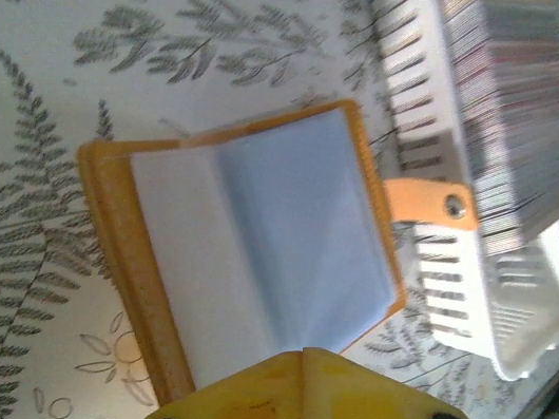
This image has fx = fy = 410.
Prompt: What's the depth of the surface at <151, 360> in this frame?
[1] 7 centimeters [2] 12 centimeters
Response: [2]

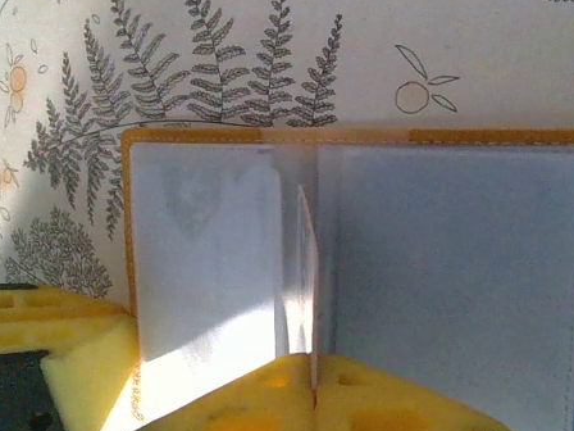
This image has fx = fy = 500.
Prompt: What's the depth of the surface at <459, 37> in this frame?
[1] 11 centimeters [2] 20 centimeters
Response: [1]

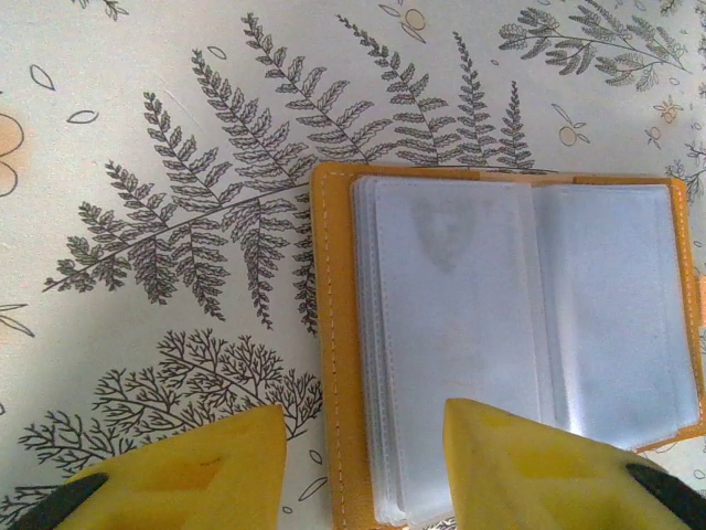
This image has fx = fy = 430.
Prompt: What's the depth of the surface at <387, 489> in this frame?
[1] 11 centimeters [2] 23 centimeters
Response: [1]

